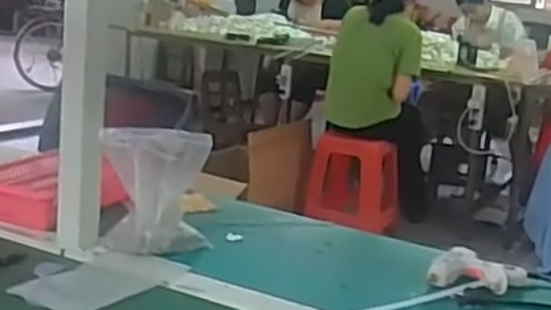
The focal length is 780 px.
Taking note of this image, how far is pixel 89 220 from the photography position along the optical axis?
1096 millimetres

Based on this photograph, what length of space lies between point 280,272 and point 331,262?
87 millimetres

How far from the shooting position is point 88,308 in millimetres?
938

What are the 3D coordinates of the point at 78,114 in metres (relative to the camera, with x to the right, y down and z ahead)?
(-0.259, -0.055, 1.058)

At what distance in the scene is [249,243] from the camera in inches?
45.74

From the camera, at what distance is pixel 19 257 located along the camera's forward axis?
1.061 m

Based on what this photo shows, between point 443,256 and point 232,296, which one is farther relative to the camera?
point 443,256

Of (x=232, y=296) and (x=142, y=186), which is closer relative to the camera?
(x=232, y=296)

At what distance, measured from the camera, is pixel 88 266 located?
1045 millimetres

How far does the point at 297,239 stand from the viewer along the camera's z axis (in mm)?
1193

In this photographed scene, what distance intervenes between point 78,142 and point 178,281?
0.231 m

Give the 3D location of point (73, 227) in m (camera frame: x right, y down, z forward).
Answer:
(-0.270, 0.096, 1.086)

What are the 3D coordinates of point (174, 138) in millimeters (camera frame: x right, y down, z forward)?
(-139, -24, 1098)

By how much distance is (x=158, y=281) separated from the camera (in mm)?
1004

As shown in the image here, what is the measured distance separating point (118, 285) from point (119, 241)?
10.4 centimetres

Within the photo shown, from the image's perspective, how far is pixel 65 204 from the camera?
1081 millimetres

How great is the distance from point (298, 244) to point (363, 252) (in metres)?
0.098

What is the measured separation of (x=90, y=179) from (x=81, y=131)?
7.0 centimetres

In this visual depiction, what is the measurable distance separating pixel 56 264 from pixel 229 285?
0.763ft

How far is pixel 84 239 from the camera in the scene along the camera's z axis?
1.092m
